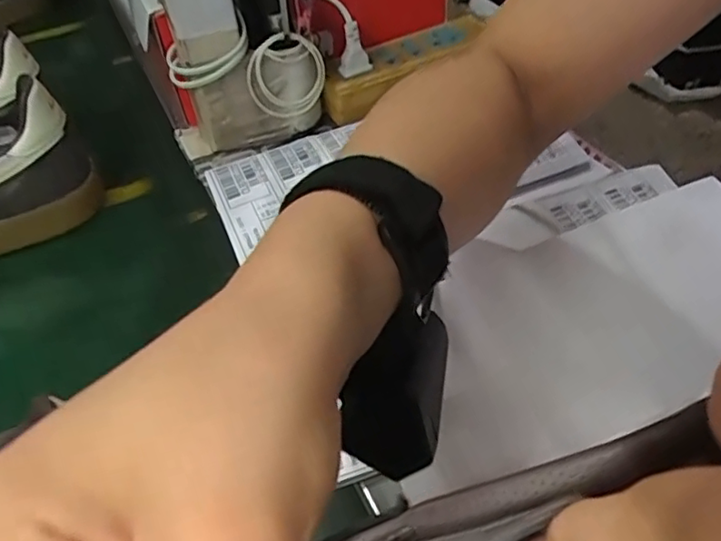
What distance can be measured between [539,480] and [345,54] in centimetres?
41.4

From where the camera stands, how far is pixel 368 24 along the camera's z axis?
19.63 inches

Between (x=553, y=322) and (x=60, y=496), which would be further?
(x=553, y=322)

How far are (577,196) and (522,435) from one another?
17.9 centimetres

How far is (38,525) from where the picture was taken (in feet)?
0.347

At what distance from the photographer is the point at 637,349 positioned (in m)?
0.304

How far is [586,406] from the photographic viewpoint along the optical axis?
0.287 m

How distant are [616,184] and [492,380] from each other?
0.587ft

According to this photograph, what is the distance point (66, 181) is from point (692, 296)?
16.59 inches

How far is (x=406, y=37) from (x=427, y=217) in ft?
1.200

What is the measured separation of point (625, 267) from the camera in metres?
0.340

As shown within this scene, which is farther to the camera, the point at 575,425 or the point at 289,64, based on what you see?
the point at 289,64

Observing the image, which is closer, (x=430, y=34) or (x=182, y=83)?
(x=182, y=83)

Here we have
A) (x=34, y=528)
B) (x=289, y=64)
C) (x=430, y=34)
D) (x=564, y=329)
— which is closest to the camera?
(x=34, y=528)

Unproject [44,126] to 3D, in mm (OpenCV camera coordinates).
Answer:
(-214, -97, 419)

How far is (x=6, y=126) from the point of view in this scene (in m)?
0.465

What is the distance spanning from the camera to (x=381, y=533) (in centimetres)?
11.8

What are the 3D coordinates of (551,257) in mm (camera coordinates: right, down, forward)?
(106, -7, 345)

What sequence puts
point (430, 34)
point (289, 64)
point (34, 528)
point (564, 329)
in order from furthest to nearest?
point (430, 34), point (289, 64), point (564, 329), point (34, 528)

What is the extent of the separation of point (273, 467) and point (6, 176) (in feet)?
1.332

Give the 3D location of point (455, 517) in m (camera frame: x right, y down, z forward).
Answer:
(0.018, 0.048, 0.120)

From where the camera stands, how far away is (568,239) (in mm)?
352

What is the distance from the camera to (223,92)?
0.444 metres
